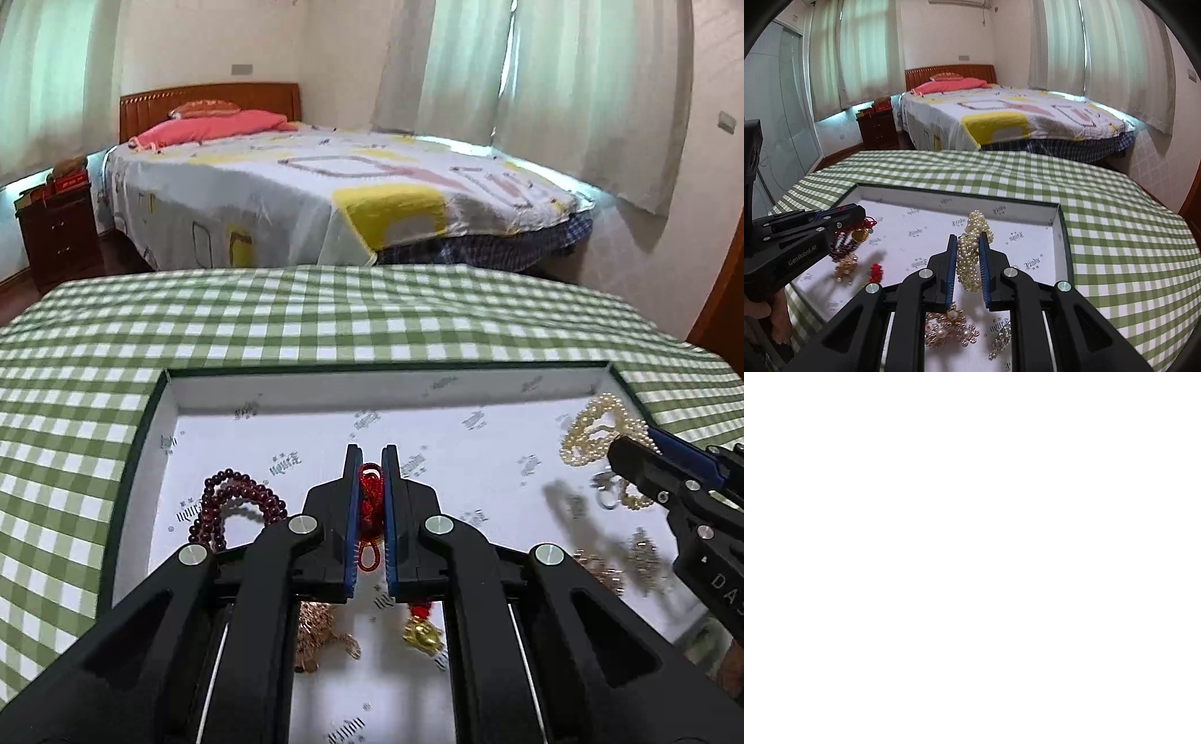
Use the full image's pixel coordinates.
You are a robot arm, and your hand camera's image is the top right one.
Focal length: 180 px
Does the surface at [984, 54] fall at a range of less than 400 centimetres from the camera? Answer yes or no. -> Yes.
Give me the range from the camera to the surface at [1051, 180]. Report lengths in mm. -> 329 millimetres.
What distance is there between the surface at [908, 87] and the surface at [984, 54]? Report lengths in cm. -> 132.0 centimetres.
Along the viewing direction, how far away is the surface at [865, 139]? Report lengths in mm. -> 1797 millimetres.
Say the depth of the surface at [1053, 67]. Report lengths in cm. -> 124.7 centimetres.
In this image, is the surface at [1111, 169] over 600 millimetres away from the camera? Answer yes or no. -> Yes.
